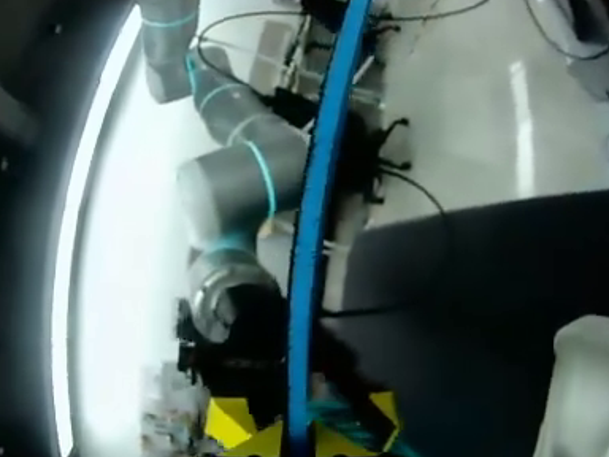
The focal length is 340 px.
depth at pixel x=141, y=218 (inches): 111.7
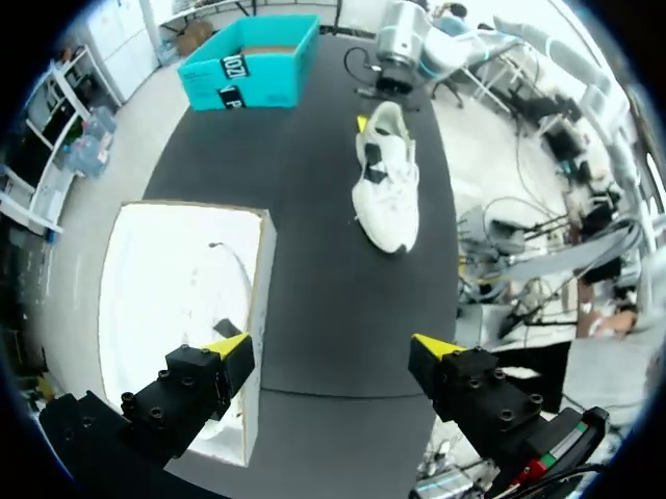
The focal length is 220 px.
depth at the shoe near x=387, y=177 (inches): 13.2
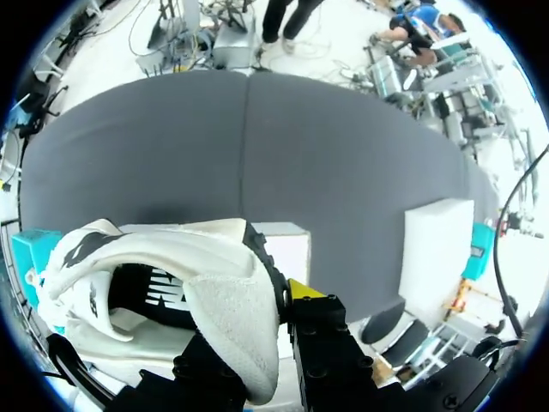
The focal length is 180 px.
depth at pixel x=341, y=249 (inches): 16.3
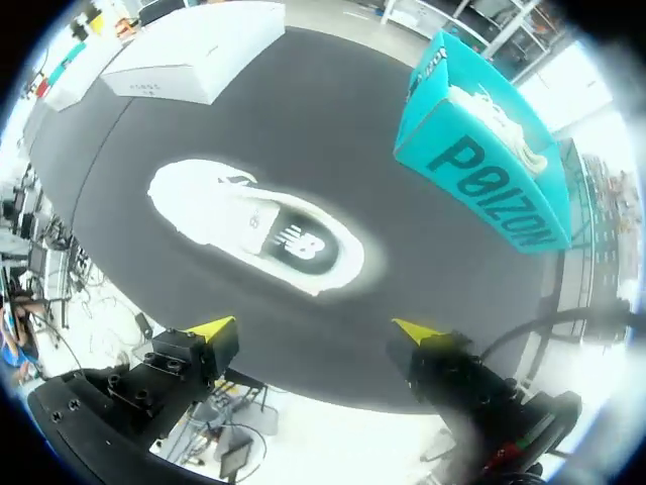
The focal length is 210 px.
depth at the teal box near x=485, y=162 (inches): 8.0
